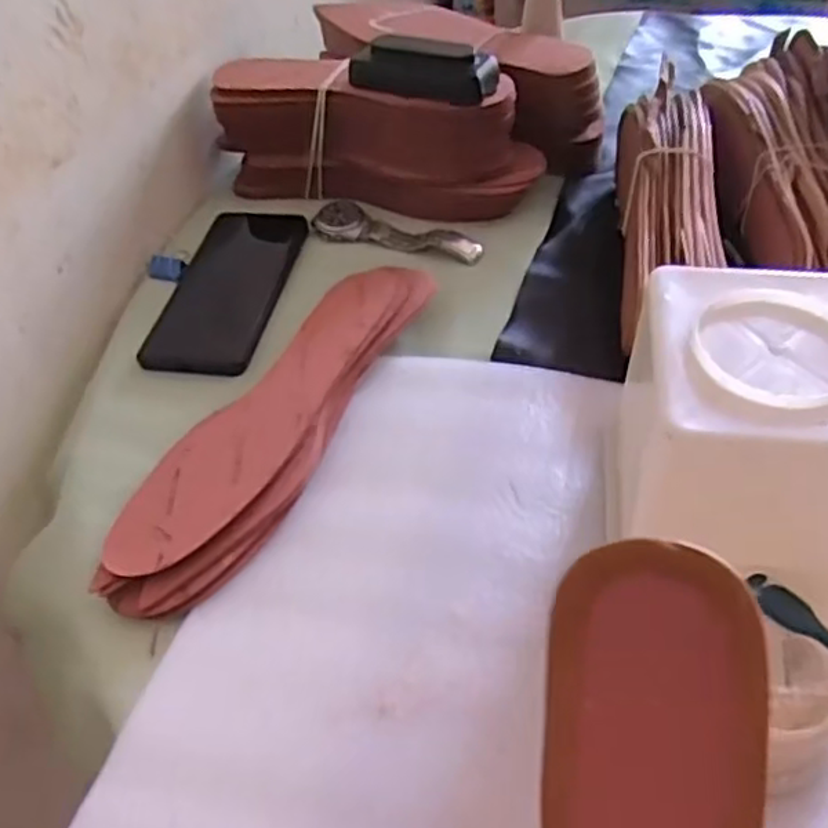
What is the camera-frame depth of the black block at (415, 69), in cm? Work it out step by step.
Edge pixels: (350, 58), (499, 80)
Actual size across the line of sight ≈ 10.8 cm
Apparent size = √((499 - 350)² + (80 - 58)²) = 151 px
Focal length ≈ 820 px
Depth = focal length · actual size / apparent size = 820 · 10.8 / 151 = 58.6 cm
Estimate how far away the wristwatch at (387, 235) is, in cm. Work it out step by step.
Edge pixels: (312, 217), (483, 246)
Actual size across the line of sight ≈ 13.0 cm
Apparent size = √((483 - 312)² + (246 - 217)²) = 173 px
Depth = focal length · actual size / apparent size = 820 · 13.0 / 173 = 61.6 cm
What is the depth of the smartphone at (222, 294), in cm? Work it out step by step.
Edge pixels: (265, 214), (186, 372)
Actual size across the line of sight ≈ 12.9 cm
Apparent size = √((265 - 186)² + (372 - 214)²) = 177 px
Depth = focal length · actual size / apparent size = 820 · 12.9 / 177 = 59.8 cm
